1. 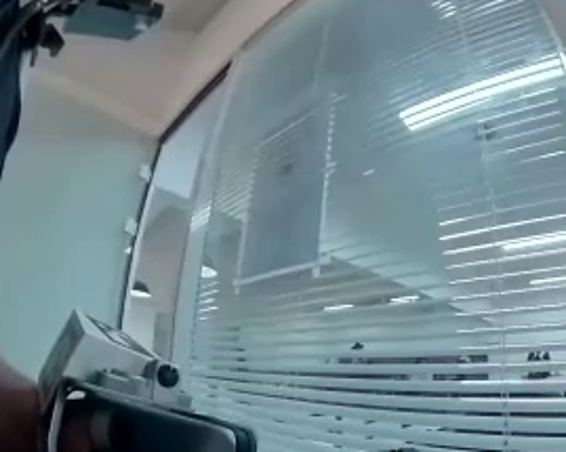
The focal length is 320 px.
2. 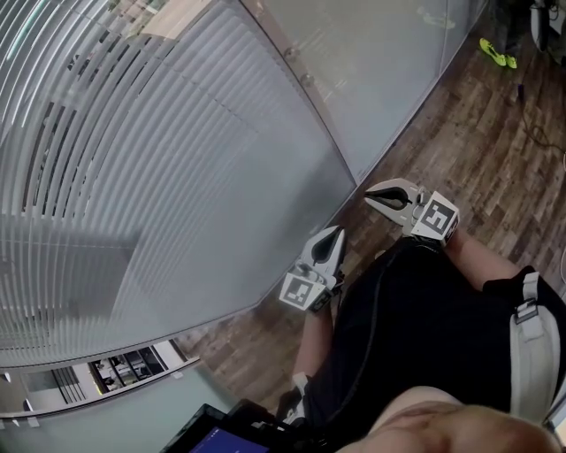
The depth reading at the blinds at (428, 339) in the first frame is 367 millimeters.
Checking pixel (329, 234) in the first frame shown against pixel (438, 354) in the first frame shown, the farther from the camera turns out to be pixel (329, 234) in the first frame shown.
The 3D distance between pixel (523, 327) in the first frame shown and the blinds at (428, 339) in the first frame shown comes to 129 millimeters.
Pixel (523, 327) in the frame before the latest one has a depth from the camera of 274 millimeters.
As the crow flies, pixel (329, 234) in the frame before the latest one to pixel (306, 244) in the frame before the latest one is 62 millimeters.
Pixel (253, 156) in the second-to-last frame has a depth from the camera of 962 millimeters.
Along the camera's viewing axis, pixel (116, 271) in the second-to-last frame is 1821 millimeters out.
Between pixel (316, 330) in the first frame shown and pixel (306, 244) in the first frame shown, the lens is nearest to pixel (316, 330) in the first frame shown.
